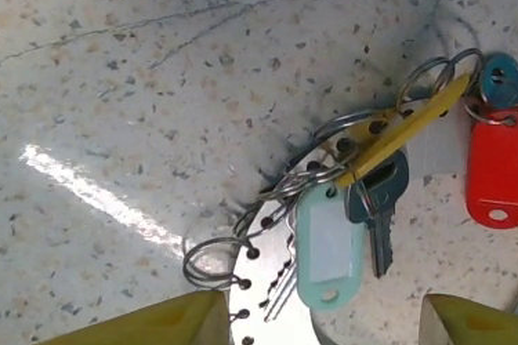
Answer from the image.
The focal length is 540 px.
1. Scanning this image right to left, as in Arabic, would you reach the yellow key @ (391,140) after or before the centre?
before
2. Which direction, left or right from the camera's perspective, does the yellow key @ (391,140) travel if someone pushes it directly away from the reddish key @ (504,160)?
left
